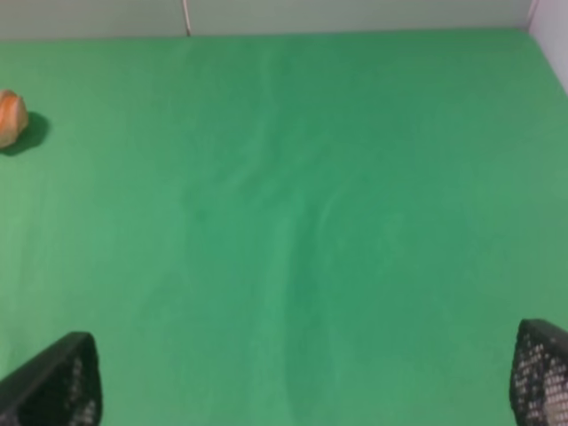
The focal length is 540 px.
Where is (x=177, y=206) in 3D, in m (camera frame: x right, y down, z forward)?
(-0.094, -0.007, 0.470)

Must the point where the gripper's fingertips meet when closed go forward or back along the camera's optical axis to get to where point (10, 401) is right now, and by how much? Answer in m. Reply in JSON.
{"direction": "back", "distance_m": 0.026}

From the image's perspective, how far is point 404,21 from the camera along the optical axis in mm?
651

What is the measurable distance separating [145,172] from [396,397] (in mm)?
290

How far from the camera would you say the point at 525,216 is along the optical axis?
0.467m

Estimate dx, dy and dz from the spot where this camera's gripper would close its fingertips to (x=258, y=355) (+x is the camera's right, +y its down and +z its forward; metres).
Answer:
(-0.021, 0.069, 0.261)

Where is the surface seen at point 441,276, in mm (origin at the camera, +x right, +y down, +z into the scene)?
(123, 49, 426)

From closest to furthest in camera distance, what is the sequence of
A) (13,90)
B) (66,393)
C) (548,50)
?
(66,393)
(13,90)
(548,50)

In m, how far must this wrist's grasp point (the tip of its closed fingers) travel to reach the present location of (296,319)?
0.284

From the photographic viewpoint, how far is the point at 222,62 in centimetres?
61.0

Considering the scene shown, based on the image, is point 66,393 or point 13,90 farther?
point 13,90

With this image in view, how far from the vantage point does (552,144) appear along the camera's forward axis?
529 mm

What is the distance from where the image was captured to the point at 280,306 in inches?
16.01

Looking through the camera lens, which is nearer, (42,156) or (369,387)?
(369,387)

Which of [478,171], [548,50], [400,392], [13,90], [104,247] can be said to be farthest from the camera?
[548,50]

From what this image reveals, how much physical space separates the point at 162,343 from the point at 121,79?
1.057 ft

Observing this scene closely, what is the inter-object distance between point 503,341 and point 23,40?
591mm

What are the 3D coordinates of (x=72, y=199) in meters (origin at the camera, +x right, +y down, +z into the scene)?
(-0.185, -0.013, 0.472)

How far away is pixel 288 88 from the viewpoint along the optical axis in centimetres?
58.3

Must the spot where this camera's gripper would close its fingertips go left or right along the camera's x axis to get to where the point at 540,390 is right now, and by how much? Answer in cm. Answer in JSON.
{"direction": "right", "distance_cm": 5.1}

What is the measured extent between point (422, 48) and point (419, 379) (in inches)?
16.24

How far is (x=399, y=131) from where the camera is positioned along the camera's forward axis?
0.540m

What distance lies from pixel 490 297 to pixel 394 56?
1.069 feet

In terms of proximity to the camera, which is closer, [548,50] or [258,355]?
[258,355]

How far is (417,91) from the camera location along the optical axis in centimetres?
58.2

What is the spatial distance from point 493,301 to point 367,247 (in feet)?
0.336

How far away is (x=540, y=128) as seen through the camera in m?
0.545
